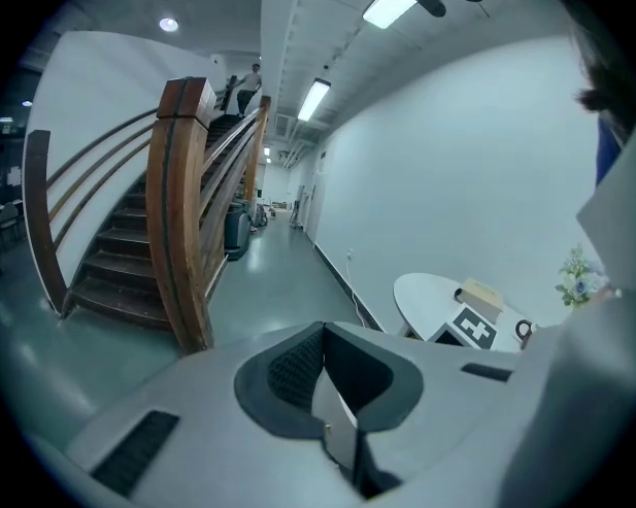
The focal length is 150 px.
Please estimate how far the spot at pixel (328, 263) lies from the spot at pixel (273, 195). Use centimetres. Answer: 310.2 cm
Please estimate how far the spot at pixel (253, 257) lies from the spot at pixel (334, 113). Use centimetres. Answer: 281.9 cm
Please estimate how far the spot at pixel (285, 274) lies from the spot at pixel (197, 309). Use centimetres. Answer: 122.6 cm
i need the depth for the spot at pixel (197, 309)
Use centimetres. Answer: 58.2 cm
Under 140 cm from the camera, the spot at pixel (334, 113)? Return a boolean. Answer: false
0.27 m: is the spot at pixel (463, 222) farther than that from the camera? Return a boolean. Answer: true
